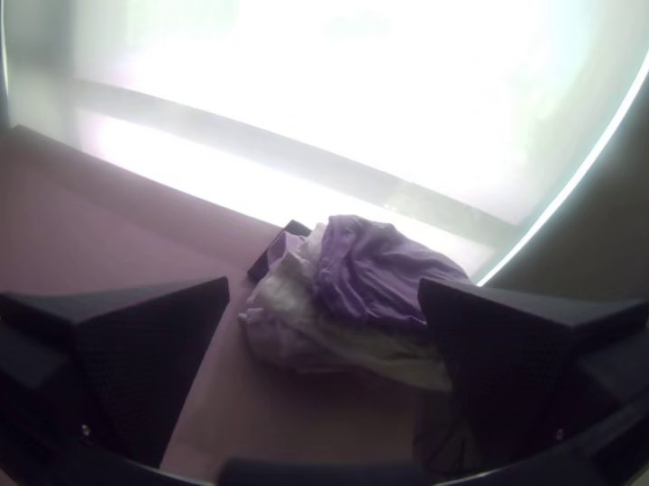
For this image, is the camera closer to the point at (x=127, y=248) or not, when compared with the point at (x=568, y=195)? Write 1 for yes and 0 for no.
1
How far is the point at (x=568, y=195) to the point at (x=127, y=248)? I need it in cm.
95.8 cm.
Which is the more faraway one, the point at (x=278, y=420) or the point at (x=305, y=119)?
The point at (x=305, y=119).
Let me know the depth of the point at (x=353, y=373). I need it in cm.
45.3 cm.
does the camera sit more than 30 cm from the point at (x=469, y=155)
Write 1 for yes and 0 for no.
1
